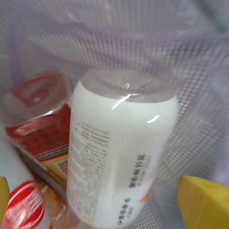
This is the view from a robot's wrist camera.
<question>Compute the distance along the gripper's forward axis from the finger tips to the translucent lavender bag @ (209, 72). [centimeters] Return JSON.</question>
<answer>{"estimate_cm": 3.1}</answer>
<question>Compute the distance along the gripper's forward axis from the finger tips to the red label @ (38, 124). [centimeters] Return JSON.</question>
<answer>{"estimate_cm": 5.5}</answer>
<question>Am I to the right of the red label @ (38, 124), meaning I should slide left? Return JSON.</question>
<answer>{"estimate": true}</answer>
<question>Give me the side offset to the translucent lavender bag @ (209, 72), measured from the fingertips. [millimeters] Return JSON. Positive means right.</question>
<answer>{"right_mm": 62}</answer>
